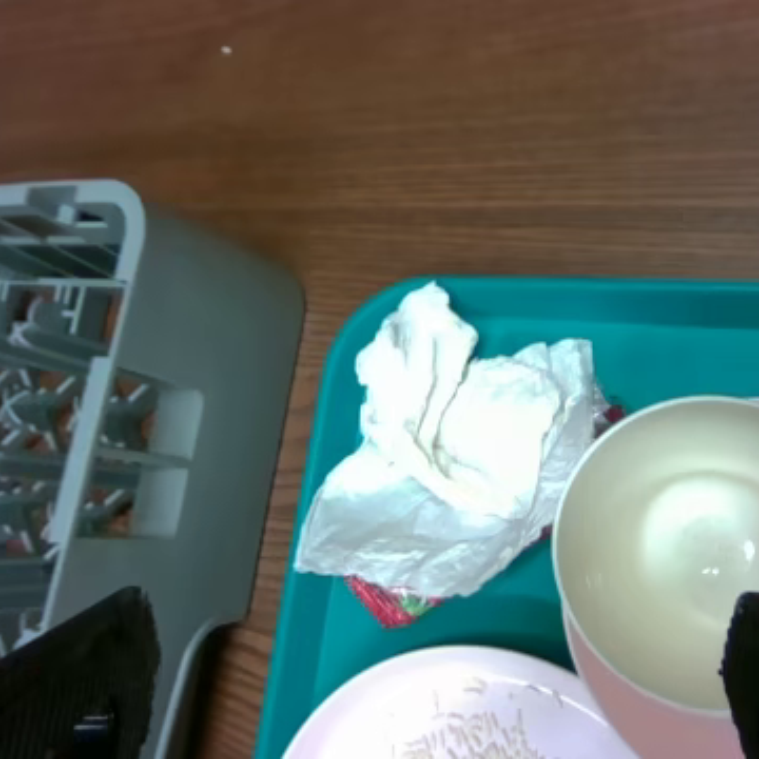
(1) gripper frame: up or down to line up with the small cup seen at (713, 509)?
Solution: down
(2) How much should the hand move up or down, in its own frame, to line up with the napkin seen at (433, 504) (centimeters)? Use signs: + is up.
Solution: -8.6
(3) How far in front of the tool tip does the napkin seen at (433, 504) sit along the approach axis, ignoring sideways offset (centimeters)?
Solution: 15.2
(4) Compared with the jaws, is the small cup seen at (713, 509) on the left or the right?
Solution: right
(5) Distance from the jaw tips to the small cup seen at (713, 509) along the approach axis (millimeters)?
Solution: 124
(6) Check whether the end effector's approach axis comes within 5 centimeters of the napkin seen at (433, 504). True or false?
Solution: false
